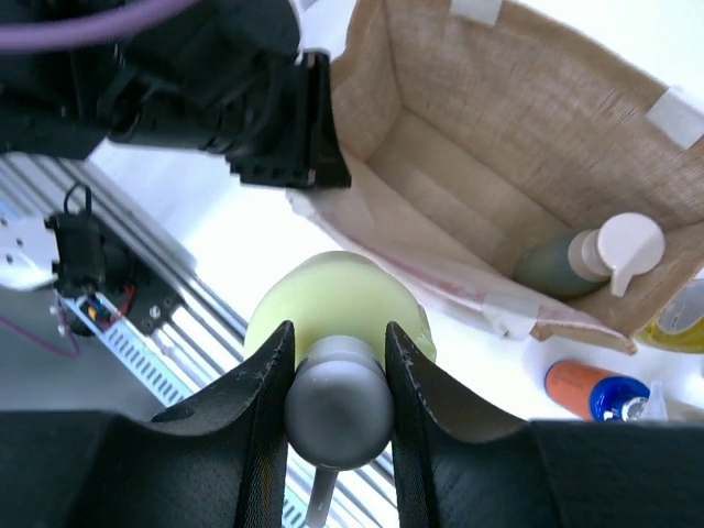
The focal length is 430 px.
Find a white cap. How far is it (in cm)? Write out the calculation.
Position in the image: (622, 250)
Opposite edges: (584, 279), (652, 219)
Span in pixels = sqrt((652 - 584)^2 + (279 - 219)^2) = 91 px
Physical span: about 7.1 cm
Distance from the camera = focal length * physical span / span in pixels = 430 * 7.1 / 91 = 33.5 cm
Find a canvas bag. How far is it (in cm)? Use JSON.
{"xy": [499, 138], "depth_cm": 47.4}
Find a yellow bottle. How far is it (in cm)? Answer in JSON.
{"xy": [675, 330], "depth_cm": 41.8}
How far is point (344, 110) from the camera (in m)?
0.387
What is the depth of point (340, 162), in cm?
36.7
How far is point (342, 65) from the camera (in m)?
0.338
